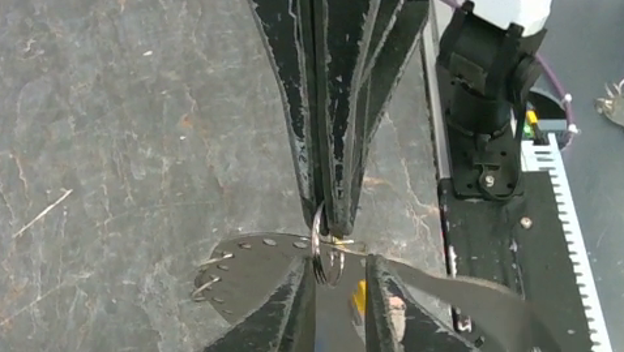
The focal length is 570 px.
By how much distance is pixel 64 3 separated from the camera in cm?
75.4

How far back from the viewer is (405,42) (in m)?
0.171

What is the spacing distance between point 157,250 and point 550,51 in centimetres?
49.8

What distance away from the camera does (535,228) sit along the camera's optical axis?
20.60 inches

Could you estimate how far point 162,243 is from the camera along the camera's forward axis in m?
0.540

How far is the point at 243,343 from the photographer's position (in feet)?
0.294

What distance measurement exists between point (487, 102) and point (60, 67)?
0.490 m

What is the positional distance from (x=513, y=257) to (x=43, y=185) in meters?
0.468

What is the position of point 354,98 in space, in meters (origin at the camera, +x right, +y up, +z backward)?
(0.010, 0.018, -0.135)

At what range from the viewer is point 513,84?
1.625 ft

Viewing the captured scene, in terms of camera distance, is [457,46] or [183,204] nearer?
[457,46]

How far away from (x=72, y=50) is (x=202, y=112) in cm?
20.0

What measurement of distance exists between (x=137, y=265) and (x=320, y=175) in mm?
425

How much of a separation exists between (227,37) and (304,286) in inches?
24.38

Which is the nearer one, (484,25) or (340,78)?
(340,78)

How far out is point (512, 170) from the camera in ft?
1.817

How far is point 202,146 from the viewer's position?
0.606 metres

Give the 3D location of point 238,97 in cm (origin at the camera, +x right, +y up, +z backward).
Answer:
(-8.2, 8.8, -64.4)

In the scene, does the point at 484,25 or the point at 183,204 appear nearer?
the point at 484,25

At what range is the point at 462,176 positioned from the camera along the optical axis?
0.557m

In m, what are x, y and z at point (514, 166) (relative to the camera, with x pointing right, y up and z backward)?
(0.204, 0.010, -0.556)

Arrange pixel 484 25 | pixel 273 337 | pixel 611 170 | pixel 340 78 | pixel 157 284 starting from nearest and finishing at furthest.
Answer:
pixel 273 337 < pixel 340 78 < pixel 484 25 < pixel 157 284 < pixel 611 170

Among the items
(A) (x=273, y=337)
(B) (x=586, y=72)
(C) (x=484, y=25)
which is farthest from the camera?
(B) (x=586, y=72)
